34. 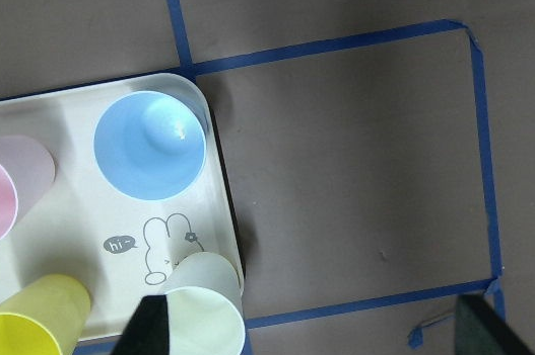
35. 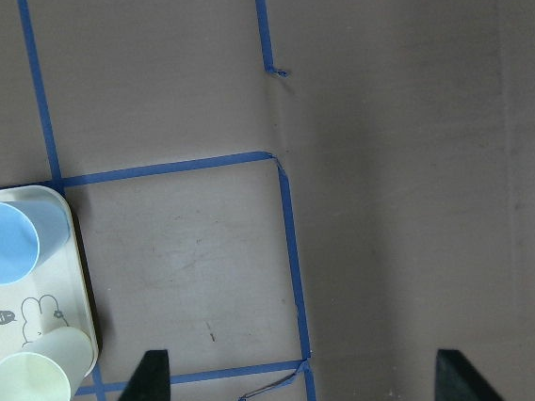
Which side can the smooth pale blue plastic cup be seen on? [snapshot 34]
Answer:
left
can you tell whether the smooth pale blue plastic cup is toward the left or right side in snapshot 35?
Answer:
left
